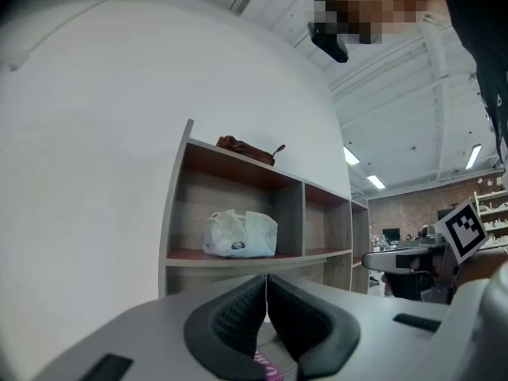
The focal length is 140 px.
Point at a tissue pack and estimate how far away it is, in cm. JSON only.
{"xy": [239, 235], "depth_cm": 28.1}
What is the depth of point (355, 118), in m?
1.784
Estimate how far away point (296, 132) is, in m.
0.633
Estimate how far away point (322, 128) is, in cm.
79.8
